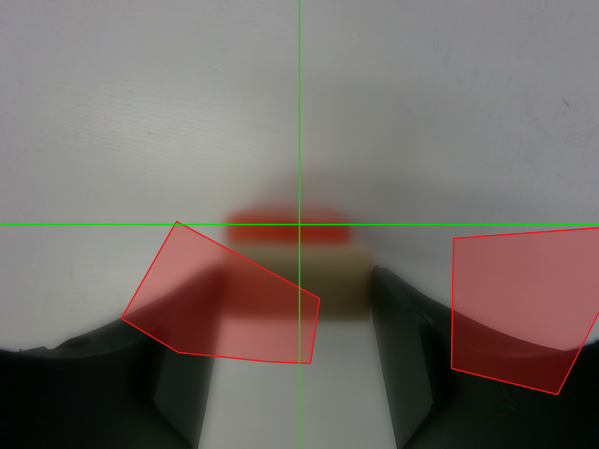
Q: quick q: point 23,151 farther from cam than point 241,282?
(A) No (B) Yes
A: (B)
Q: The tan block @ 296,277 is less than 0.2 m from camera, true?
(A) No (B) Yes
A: (B)
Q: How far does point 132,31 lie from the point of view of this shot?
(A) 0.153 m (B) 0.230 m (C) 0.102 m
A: (B)
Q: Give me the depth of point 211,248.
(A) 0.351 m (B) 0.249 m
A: (B)
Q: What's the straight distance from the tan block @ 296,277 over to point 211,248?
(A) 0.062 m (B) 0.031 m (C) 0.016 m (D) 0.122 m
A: (D)
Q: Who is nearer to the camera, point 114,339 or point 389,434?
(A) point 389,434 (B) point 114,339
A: (B)
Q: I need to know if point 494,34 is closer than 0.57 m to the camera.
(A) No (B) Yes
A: (B)
